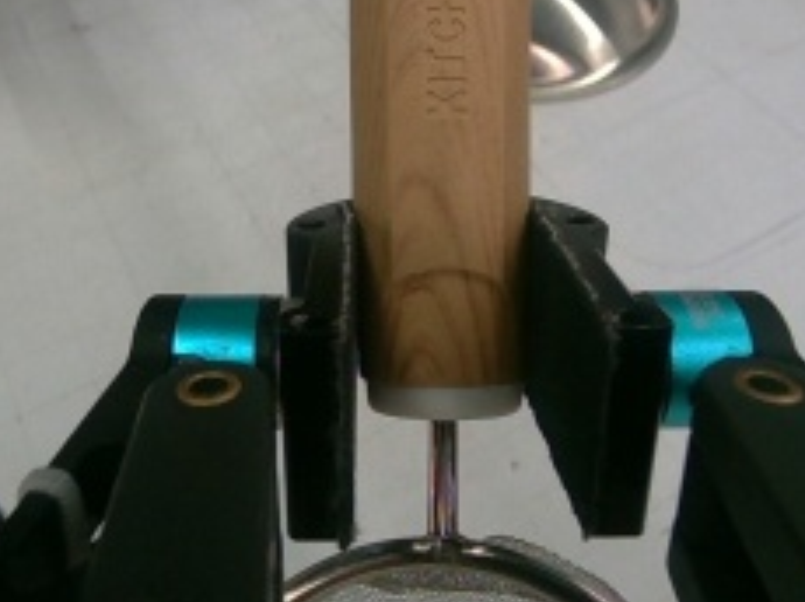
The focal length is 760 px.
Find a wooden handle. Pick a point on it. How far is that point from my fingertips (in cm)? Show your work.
Where the fingertips would meet: pixel (419, 281), depth ~ 11.2 cm
Wooden handle: pixel (442, 82), depth ~ 9.7 cm
Forward = object depth - fingertip depth = 9.7 - 11.2 = -1.5 cm
Right of the fingertips ~ 0.2 cm
Down from the fingertips ~ -2.6 cm
Distance = sqrt(forward**2 + right**2 + down**2) = sqrt((-1.5)**2 + 0.2**2 + (-2.6)**2) = 3.0 cm
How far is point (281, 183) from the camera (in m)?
0.290
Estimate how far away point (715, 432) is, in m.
0.065
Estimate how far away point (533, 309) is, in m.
0.096
